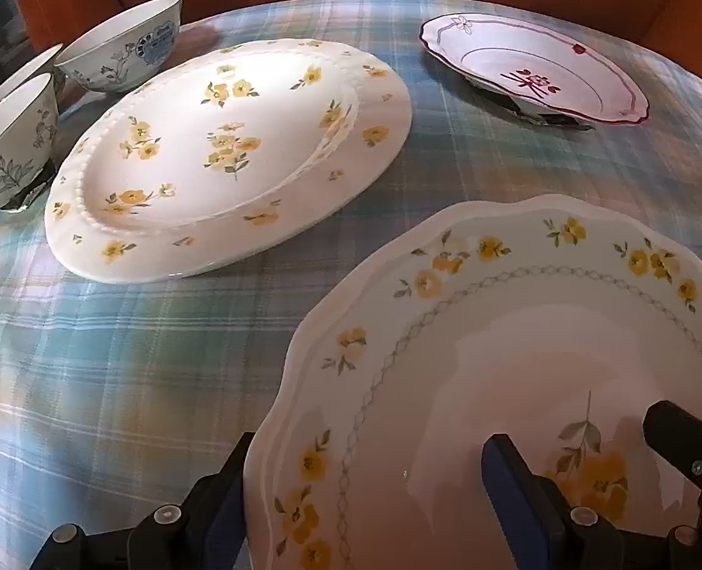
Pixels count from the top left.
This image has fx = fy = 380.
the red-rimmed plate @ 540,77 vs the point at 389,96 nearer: The point at 389,96
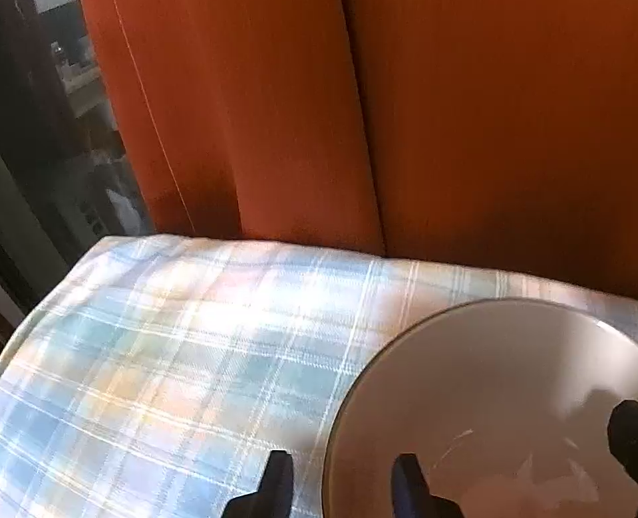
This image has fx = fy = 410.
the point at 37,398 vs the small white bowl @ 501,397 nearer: The small white bowl @ 501,397
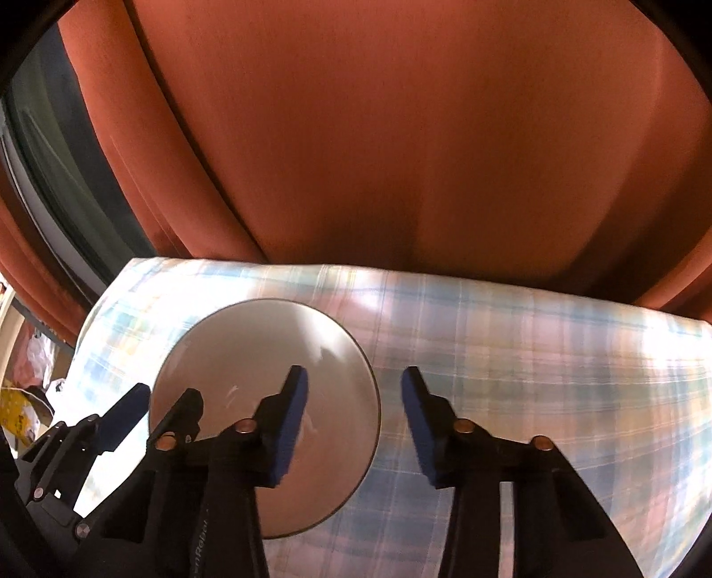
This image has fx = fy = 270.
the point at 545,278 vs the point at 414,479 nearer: The point at 414,479
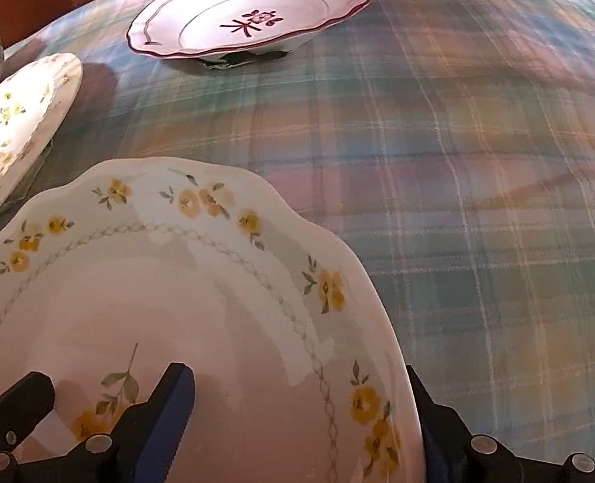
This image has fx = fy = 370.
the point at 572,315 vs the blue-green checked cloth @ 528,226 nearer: The point at 572,315
